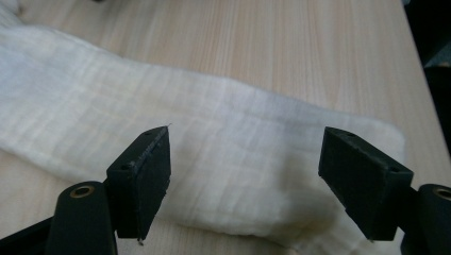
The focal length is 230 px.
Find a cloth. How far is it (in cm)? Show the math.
Position in the image: (213, 154)
Opposite edges: (172, 219), (212, 76)
Apparent size = √((212 − 172)² + (219 − 76)²) = 148 px
Physical size ≈ 8.7 cm
Depth = focal length × physical size / apparent size = 230 × 8.7 / 148 = 13.5 cm
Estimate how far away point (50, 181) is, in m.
0.118
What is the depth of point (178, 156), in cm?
12.6
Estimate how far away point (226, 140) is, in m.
0.132
